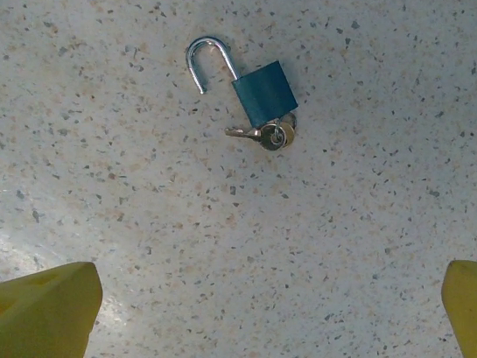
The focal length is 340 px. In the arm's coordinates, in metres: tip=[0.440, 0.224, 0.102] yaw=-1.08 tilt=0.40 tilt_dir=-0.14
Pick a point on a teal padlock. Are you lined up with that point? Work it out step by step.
Teal padlock: pixel (264, 94)
Going straight down, the gripper lands at: (229, 196)
Error right in the picture ~ 0.016 m
Error up in the picture ~ 0.051 m
Picture right, in the arm's axes = (cos(yaw), sin(yaw)) = (cos(-1.08), sin(-1.08)) = (0.471, -0.882)
Picture up, in the arm's axes = (-sin(yaw), cos(yaw)) = (0.882, 0.471)
Move = error right * picture right + error up * picture up = 0.016 * (0.471, -0.882) + 0.051 * (0.882, 0.471) = (0.053, 0.010) m
Goal = tip + move = (0.440, 0.224) + (0.053, 0.010) = (0.493, 0.234) m
Distance to move = sqrt(0.053**2 + 0.010**2) = 0.054 m
Lined up (within 0.02 m)? 0.054 >= 0.02, so no
